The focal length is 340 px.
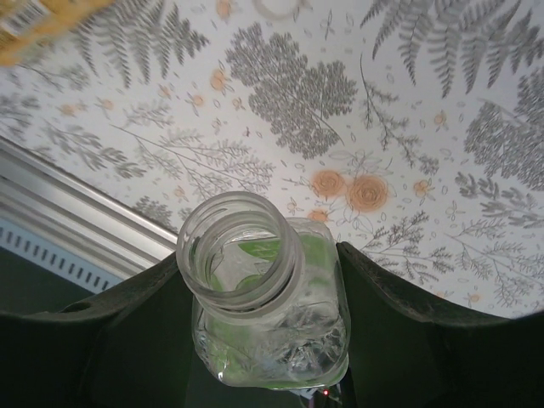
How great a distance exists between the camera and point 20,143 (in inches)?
13.38

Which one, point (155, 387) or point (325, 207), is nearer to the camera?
point (155, 387)

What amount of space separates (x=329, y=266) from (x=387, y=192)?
231mm

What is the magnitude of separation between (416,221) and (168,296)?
0.30 meters

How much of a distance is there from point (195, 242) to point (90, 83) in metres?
0.27

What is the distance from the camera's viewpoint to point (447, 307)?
7.5cm

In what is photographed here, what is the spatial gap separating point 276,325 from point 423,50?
0.27 metres

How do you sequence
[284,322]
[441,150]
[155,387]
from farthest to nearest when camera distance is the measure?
1. [441,150]
2. [284,322]
3. [155,387]

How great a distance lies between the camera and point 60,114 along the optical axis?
0.33m

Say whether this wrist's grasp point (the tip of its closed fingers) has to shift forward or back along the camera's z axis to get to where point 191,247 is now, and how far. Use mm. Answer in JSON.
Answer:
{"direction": "back", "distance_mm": 30}

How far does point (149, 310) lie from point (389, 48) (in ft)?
0.94

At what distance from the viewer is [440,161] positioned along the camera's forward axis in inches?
12.43

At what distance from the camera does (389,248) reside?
356mm

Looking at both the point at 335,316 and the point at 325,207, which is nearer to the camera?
the point at 335,316

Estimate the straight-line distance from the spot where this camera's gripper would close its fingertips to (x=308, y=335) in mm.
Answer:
45

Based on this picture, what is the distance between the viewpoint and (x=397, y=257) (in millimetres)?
360

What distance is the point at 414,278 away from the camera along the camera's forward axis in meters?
0.37

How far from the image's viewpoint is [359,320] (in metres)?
0.10

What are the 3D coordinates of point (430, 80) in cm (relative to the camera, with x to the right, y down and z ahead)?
(13.7, -10.7, 28.9)

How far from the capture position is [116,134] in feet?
1.08

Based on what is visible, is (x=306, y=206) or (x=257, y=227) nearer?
(x=257, y=227)

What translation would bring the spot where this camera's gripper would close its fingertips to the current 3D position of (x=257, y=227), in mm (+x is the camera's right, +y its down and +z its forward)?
(-4, -10, -29)

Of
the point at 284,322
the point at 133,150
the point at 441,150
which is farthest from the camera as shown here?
the point at 133,150

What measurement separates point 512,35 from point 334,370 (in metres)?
0.30

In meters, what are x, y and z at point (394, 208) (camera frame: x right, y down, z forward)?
(0.123, 0.006, 0.338)

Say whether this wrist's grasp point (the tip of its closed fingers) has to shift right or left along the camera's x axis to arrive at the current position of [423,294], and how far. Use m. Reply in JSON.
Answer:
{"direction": "right", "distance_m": 0.041}

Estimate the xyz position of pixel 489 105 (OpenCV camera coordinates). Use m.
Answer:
(0.191, -0.086, 0.293)
